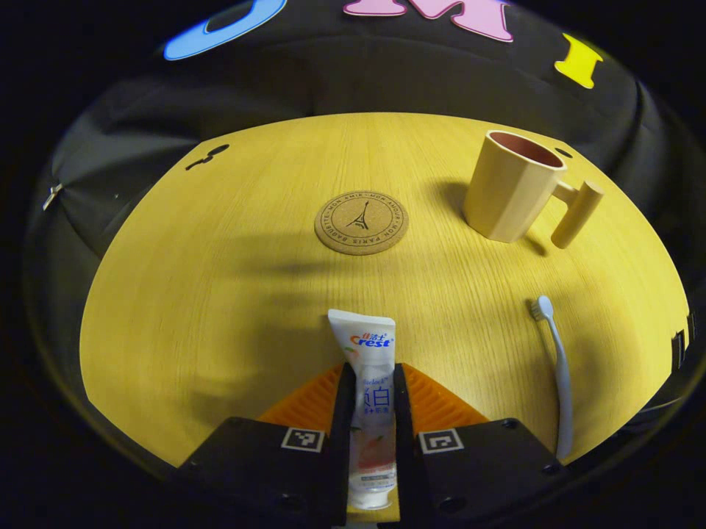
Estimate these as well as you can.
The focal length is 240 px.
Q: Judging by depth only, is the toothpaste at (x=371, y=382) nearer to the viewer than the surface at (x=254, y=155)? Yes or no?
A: Yes.
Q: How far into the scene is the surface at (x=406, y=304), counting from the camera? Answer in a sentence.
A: In this image, the depth of the surface at (x=406, y=304) is roughly 176 millimeters.
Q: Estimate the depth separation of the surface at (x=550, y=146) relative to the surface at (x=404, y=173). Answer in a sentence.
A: The surface at (x=550, y=146) is more remote from the camera than the surface at (x=404, y=173) by 94 millimeters.
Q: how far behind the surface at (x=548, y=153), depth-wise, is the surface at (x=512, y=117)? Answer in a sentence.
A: The depth gap between the surface at (x=548, y=153) and the farther surface at (x=512, y=117) is 247 millimeters.
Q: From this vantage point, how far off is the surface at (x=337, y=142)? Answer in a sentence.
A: The camera sees the surface at (x=337, y=142) at a depth of 353 millimeters.
